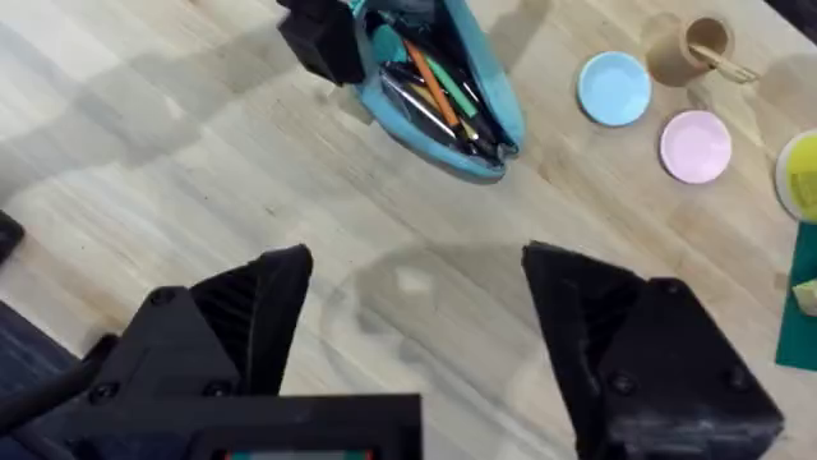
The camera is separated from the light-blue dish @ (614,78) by 50.4 centimetres.
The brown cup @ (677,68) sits 47.8 centimetres from the camera.
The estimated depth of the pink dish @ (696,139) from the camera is 51.0 centimetres.
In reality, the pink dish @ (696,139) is 7.7 centimetres wide.
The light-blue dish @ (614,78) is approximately 7.7 centimetres in width.
